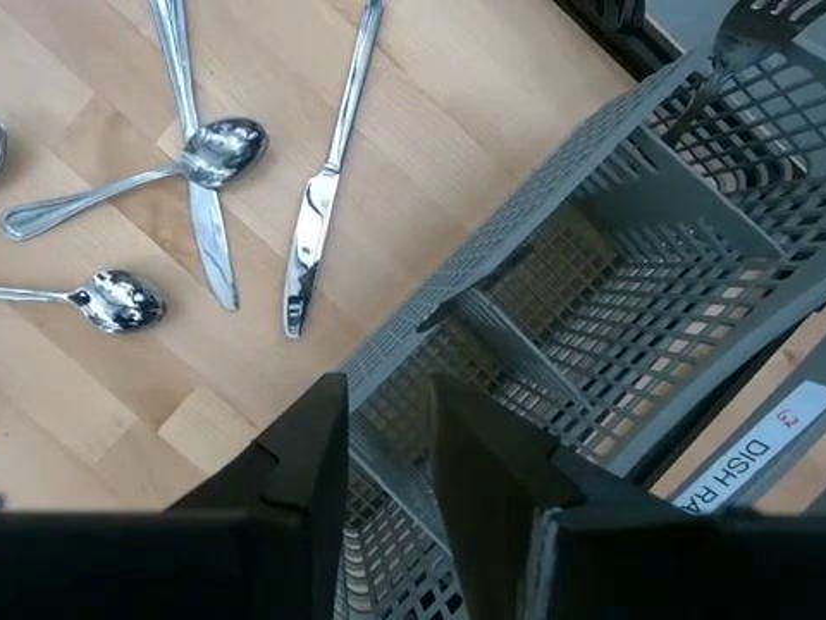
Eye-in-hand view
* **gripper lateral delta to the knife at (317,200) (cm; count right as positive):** -2.4
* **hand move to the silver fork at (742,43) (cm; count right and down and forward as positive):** (16.3, -7.7, 16.7)
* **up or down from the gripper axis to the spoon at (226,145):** up
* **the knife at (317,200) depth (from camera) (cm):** 36.2
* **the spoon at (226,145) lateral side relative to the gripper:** left
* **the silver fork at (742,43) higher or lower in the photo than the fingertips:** higher
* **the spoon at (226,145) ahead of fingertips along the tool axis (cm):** 24.9
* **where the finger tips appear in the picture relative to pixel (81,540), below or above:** above
